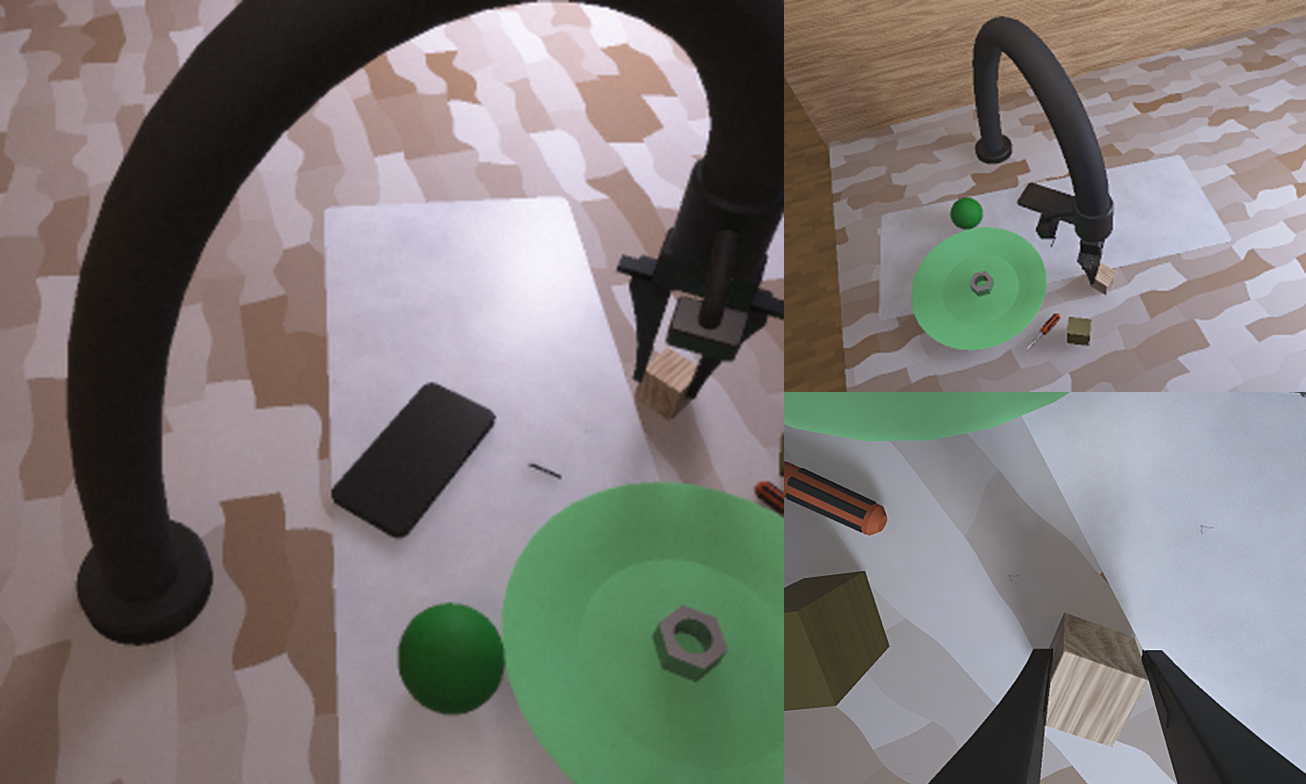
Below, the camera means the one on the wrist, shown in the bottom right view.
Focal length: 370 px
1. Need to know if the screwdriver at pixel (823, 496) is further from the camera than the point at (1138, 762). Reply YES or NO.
NO
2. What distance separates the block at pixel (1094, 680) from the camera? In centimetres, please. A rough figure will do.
It's roughly 14 centimetres from the lens.
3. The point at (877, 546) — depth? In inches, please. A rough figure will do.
Its depth is about 7 inches.
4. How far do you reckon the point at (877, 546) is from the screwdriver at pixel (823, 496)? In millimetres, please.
roughly 29 millimetres
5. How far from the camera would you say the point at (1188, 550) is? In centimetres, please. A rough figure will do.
The depth is 16 centimetres.
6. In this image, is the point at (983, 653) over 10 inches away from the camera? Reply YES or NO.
NO
